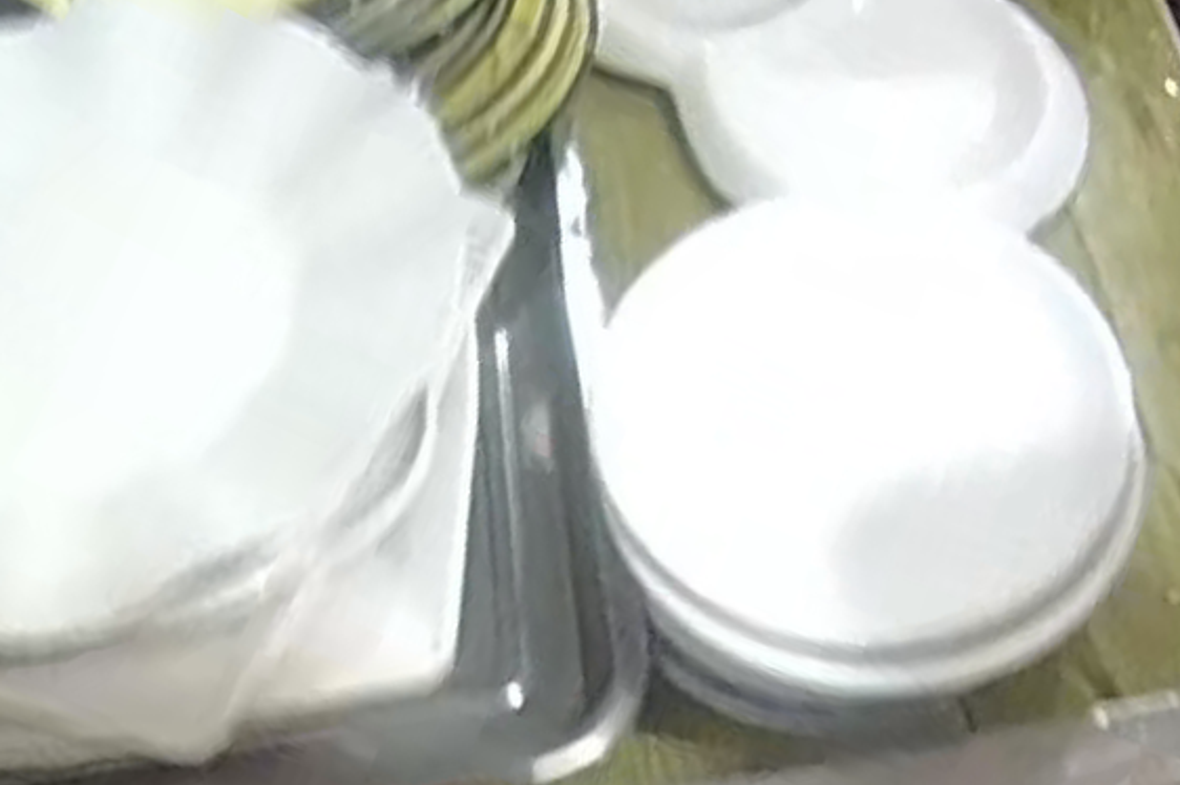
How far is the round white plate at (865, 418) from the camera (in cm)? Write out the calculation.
Edges: (590, 446), (1146, 446)
Real size: about 17.2 cm
Size in the image = 1146 - 590 = 556 px
Focal length: about 1540 px
Depth = focal length * real size / size in the image = 1540 * 17.2 / 556 = 47.6 cm
